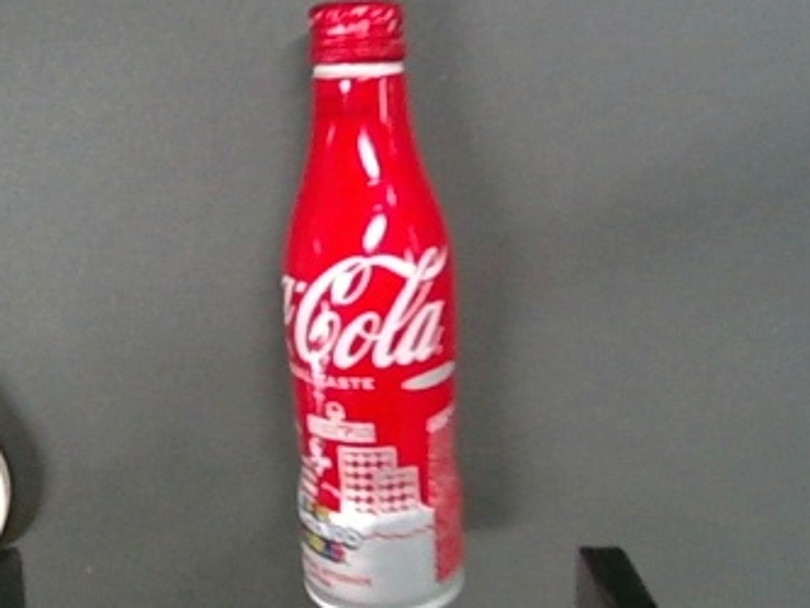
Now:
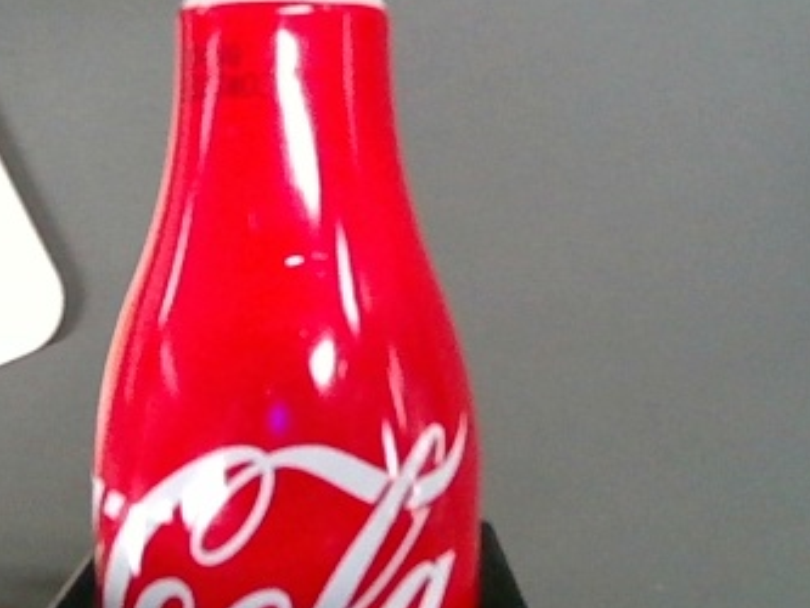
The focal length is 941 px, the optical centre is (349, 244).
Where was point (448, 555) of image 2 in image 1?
moved
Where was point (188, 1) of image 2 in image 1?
moved
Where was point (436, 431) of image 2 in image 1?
moved
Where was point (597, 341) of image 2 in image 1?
out of view
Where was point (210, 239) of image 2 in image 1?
moved
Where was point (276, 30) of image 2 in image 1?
moved
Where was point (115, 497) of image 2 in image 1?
moved
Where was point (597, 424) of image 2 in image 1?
out of view
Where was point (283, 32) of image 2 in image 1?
moved
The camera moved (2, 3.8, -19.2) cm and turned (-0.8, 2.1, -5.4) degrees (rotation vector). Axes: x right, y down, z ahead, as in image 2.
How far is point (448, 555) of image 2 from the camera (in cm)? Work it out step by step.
In image 1: it moved, so can't triangulate
Depth by eye ≈ 11.3 cm
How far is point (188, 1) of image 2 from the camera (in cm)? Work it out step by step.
In image 1: it moved, so can't triangulate
Depth by eye ≈ 11.3 cm
